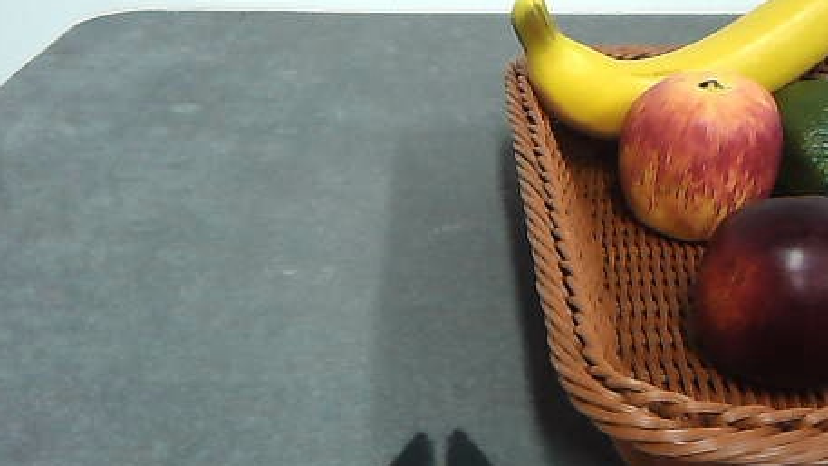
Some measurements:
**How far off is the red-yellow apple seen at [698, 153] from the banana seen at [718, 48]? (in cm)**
Somewhere around 9.1 centimeters.

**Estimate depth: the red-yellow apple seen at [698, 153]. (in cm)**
34.0 centimeters from the camera.

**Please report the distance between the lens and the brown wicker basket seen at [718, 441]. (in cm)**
Roughly 20.5 centimeters.

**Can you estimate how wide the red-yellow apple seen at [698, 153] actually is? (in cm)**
I'd put it at 6.8 centimeters.

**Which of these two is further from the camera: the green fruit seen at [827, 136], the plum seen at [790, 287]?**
The green fruit is more distant.

